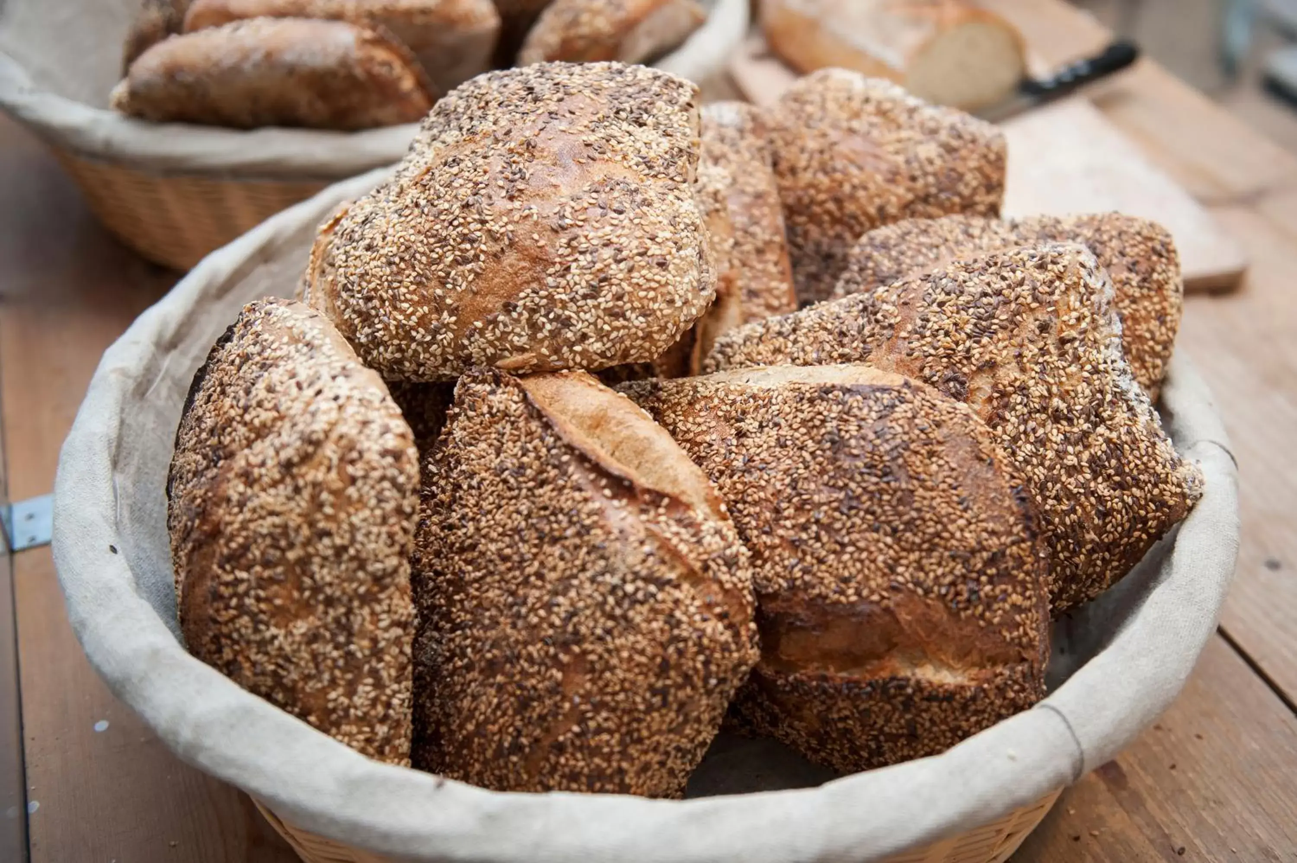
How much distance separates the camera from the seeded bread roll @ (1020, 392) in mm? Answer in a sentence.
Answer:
The seeded bread roll @ (1020, 392) is at a depth of 658 millimetres.
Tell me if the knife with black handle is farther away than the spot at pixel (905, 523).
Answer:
yep
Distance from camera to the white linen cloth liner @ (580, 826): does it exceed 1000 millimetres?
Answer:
nope
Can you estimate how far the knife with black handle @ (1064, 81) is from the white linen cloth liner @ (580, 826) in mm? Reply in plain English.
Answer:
Straight-line distance, the white linen cloth liner @ (580, 826) to the knife with black handle @ (1064, 81): 805 millimetres.
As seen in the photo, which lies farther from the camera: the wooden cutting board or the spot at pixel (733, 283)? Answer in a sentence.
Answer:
Comparing the wooden cutting board with the spot at pixel (733, 283), the object at greater depth is the wooden cutting board.
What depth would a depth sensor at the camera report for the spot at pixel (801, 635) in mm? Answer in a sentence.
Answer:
Relative to the camera, the spot at pixel (801, 635) sits at a depth of 623 millimetres.
